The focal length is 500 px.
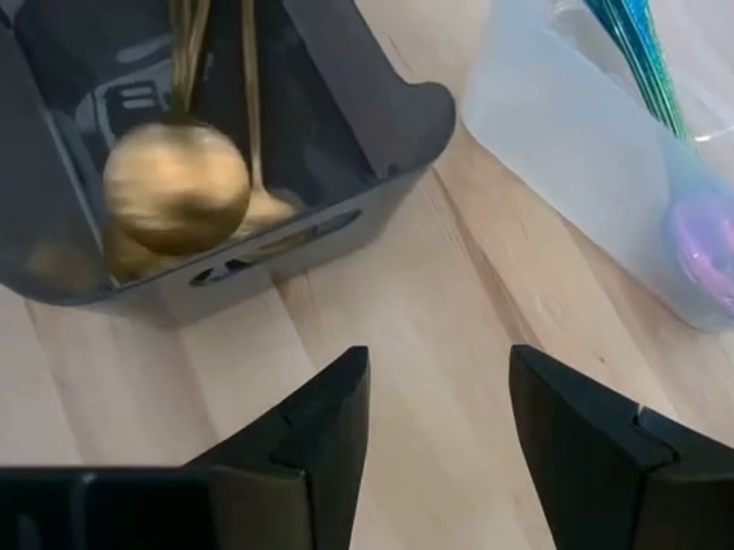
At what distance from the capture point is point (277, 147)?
0.764 ft

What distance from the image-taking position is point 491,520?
0.194 m

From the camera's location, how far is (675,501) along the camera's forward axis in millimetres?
53

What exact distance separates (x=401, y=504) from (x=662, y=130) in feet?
0.553

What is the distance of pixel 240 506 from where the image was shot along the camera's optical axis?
3.9cm

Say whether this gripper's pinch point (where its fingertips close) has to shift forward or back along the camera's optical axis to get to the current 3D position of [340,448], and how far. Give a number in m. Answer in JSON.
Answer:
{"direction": "back", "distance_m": 0.035}

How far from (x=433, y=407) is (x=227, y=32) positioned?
0.204 meters

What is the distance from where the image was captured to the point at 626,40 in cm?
24.1

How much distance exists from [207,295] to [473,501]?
0.429ft

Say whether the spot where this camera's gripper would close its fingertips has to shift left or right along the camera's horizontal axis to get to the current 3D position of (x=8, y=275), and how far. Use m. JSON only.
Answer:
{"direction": "left", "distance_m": 0.104}

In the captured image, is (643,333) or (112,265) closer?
(112,265)

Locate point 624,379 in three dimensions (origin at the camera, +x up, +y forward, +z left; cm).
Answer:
(-4.7, 21.6, -11.7)

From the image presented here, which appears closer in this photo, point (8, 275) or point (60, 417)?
point (8, 275)

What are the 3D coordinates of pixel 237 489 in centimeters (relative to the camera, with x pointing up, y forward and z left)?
(-1.6, 3.8, 1.0)

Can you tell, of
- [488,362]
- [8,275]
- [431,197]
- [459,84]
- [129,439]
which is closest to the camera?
[8,275]

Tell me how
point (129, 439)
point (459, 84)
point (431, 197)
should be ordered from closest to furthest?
point (129, 439) → point (431, 197) → point (459, 84)

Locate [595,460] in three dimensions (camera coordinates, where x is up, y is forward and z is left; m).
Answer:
(-0.027, 0.070, -0.033)

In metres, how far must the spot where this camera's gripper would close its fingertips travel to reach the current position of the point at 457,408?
0.106

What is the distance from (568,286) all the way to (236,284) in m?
0.148

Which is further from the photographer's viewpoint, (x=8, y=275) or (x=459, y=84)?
(x=459, y=84)

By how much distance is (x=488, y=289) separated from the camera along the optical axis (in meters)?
0.223

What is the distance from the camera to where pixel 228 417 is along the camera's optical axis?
0.646 feet

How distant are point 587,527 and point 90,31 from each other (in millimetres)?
281

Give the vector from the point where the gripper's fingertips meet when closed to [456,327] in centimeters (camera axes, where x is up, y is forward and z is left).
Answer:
(-0.4, 10.8, -2.2)

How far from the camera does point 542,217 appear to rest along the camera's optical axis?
23.7 cm

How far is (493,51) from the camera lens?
0.200m

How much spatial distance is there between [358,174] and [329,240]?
0.057 metres
